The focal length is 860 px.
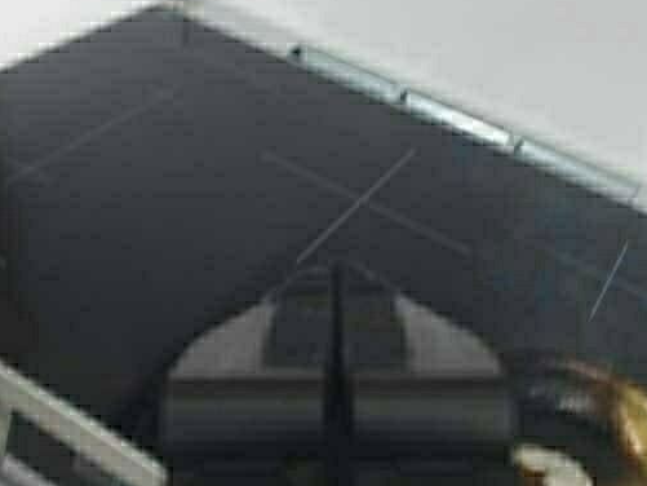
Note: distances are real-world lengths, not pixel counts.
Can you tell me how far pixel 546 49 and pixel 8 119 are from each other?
538 millimetres

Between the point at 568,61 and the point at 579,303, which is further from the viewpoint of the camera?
the point at 568,61

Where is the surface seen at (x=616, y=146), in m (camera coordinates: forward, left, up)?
(0.919, -0.315, 0.104)

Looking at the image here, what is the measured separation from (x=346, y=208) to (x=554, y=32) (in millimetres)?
303

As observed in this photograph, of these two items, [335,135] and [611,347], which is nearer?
[611,347]

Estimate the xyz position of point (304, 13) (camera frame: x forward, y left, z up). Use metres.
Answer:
(1.013, 0.023, 0.268)

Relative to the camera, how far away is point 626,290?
30.07 inches

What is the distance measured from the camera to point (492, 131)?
3.121ft

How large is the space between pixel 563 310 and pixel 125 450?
37.8 cm

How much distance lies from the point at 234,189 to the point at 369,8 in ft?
1.046

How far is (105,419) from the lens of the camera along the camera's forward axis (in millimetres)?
560

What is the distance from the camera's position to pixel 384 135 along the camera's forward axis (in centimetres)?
89.5

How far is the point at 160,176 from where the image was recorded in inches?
30.33

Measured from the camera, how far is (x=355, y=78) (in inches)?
38.79

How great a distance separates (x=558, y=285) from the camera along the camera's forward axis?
0.751 meters

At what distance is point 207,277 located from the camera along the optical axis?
678 mm

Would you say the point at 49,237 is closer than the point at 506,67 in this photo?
Yes

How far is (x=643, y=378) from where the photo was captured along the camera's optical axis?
0.677 metres

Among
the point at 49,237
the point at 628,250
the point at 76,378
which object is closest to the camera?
the point at 76,378

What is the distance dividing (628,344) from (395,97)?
0.400 meters

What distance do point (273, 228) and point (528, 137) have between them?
358mm

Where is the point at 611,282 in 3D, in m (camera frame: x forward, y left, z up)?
(0.769, -0.259, -0.036)

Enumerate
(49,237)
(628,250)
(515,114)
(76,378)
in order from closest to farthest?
(76,378) → (49,237) → (628,250) → (515,114)
